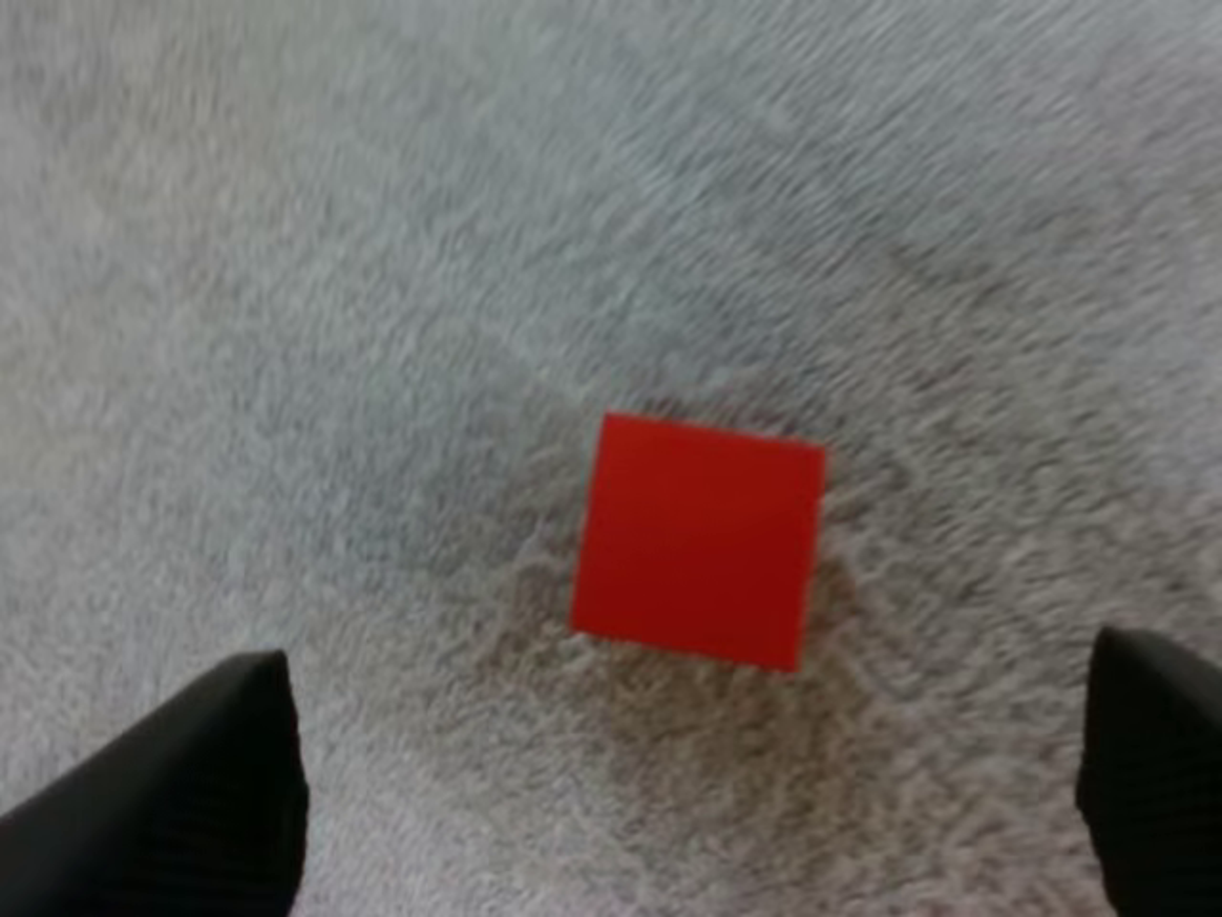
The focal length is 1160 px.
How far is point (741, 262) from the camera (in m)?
0.236
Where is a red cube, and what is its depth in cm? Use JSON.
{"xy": [701, 526], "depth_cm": 19.4}
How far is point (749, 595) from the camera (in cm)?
19.2
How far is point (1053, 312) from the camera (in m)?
0.230
